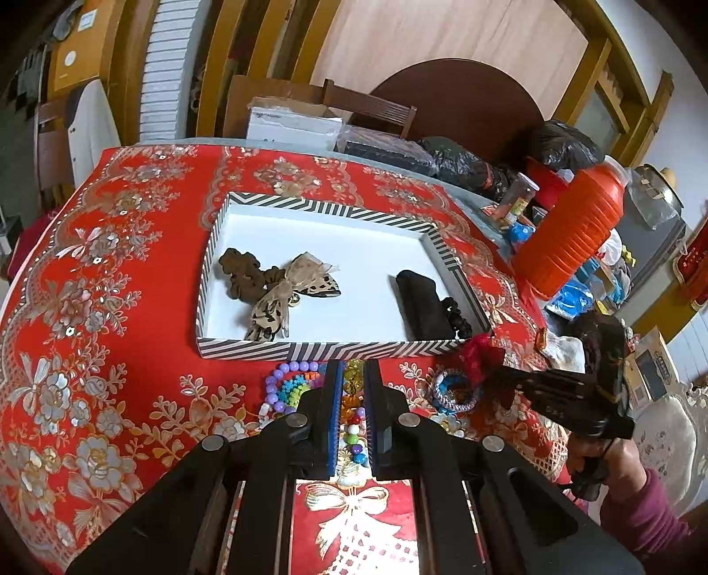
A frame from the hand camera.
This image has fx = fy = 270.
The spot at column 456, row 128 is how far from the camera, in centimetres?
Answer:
109.1
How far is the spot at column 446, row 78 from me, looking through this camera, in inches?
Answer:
35.1
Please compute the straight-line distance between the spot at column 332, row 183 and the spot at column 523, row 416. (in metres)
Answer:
0.516
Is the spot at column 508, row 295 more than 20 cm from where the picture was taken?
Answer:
Yep.
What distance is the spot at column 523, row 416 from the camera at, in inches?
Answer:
11.1
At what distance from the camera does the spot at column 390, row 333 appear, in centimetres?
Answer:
30.2
